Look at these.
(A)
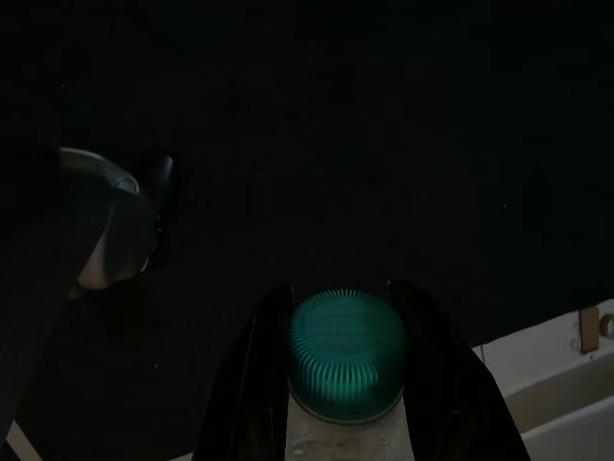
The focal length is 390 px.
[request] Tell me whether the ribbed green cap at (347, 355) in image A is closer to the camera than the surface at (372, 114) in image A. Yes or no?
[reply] Yes.
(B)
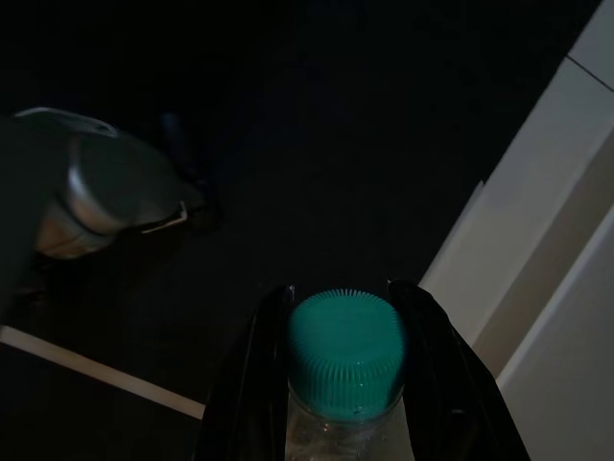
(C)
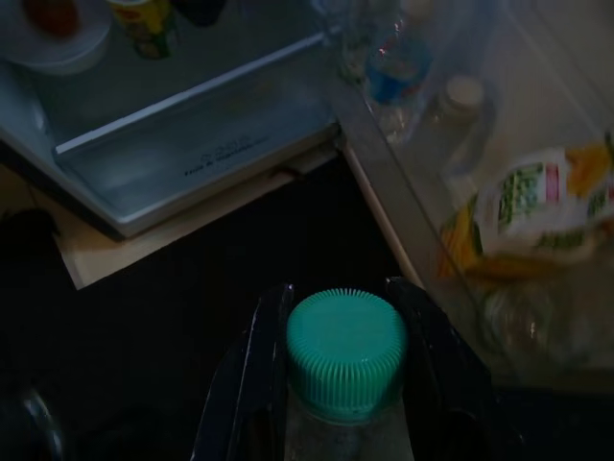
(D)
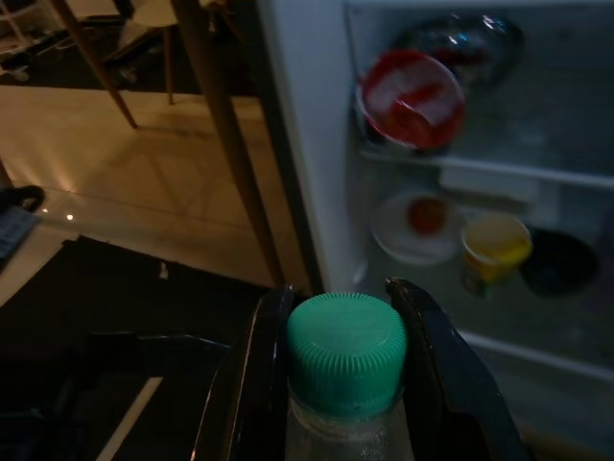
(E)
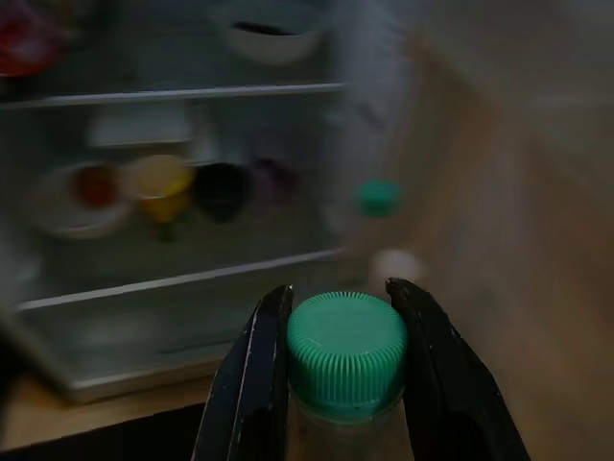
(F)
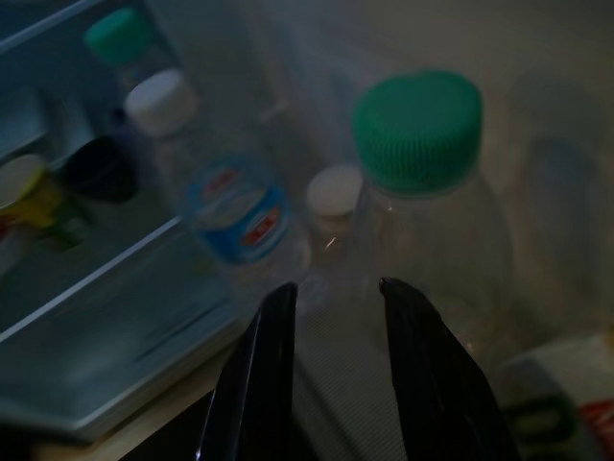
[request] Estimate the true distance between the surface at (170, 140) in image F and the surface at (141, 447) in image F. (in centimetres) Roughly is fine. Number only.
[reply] 60
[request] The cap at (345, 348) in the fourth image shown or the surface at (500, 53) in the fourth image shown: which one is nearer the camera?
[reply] cap at (345, 348) in the fourth image shown
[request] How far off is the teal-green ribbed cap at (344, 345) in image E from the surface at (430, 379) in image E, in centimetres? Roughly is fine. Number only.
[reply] 2
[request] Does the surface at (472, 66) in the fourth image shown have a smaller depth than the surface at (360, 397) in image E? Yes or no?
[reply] No.
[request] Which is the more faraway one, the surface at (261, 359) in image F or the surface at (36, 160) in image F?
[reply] surface at (36, 160) in image F
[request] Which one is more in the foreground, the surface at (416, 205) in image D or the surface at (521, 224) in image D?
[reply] surface at (521, 224) in image D
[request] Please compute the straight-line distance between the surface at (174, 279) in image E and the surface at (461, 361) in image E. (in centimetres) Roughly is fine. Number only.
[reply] 50
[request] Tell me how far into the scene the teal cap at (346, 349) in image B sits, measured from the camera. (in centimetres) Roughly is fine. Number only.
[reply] 8
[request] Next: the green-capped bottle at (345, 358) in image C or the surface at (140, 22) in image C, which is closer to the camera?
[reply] green-capped bottle at (345, 358) in image C
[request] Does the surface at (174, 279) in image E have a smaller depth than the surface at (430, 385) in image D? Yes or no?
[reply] No.
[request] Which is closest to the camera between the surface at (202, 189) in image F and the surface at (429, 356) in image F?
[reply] surface at (429, 356) in image F
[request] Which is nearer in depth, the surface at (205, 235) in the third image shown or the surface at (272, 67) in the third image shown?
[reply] surface at (272, 67) in the third image shown
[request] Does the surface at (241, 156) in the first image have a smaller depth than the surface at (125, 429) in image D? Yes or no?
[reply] Yes.
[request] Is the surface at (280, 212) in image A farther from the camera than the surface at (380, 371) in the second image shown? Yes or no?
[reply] Yes.
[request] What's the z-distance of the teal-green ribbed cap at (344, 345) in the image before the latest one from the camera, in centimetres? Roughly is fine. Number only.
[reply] 8
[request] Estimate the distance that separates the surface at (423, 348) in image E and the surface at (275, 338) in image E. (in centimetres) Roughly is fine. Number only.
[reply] 3
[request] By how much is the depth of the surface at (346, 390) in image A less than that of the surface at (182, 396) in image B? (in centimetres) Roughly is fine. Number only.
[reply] 61
